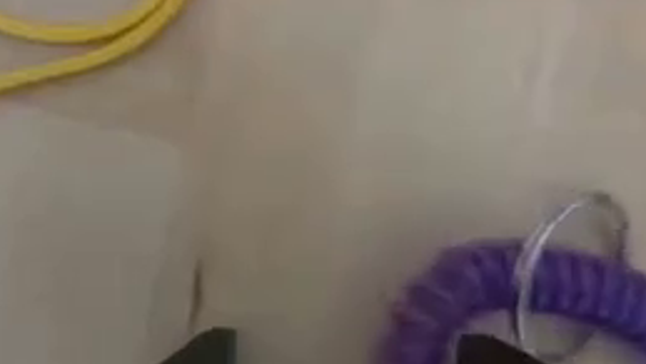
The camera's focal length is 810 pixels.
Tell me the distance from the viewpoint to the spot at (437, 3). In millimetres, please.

108

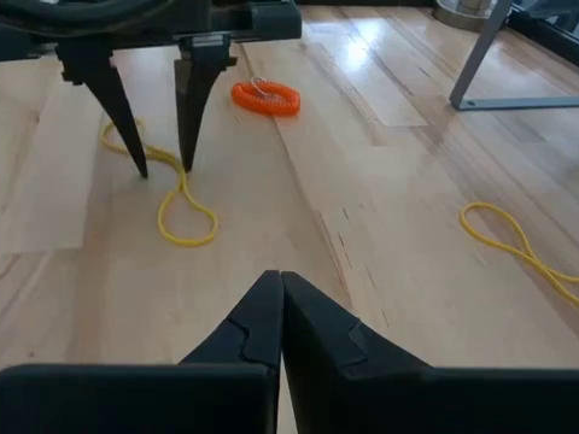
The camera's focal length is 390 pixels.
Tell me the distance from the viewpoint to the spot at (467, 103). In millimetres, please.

386

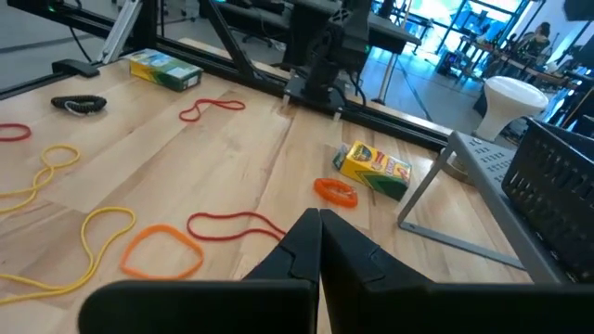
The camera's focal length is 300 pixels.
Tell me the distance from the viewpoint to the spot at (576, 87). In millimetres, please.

3487

